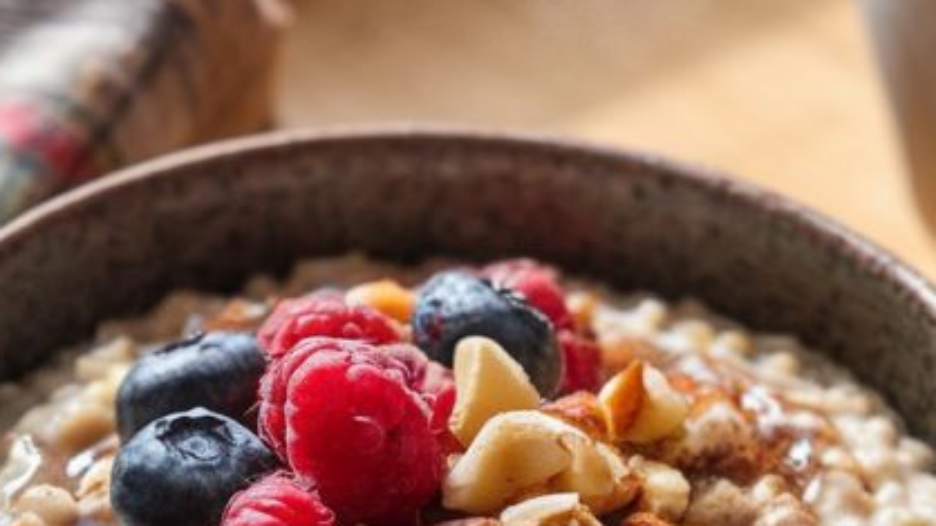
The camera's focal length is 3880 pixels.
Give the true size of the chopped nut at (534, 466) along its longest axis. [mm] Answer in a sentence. The actual length of the chopped nut at (534, 466) is close to 20 millimeters.
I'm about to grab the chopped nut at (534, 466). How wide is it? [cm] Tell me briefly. For the chopped nut at (534, 466), the width is 1.0 centimeters.
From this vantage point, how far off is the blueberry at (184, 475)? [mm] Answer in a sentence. Looking through the camera, the blueberry at (184, 475) is about 437 millimeters away.
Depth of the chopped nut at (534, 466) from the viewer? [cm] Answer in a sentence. From the viewpoint of this photo, the chopped nut at (534, 466) is 43.9 centimeters away.
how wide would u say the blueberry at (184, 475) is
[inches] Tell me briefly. The breadth of the blueberry at (184, 475) is about 0.7 inches.
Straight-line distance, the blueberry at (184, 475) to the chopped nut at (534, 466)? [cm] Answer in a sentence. Measured point to point, the blueberry at (184, 475) and the chopped nut at (534, 466) are 4.0 centimeters apart.
